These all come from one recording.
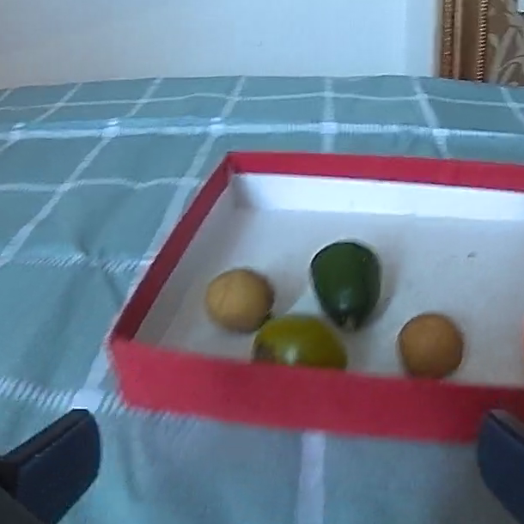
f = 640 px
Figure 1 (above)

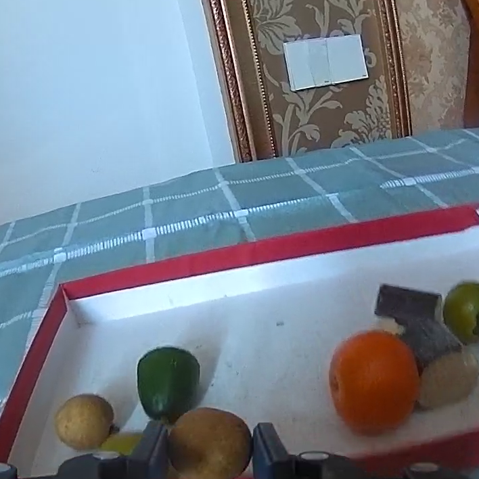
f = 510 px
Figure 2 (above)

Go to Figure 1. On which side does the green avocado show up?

Right.

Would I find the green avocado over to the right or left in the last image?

Left.

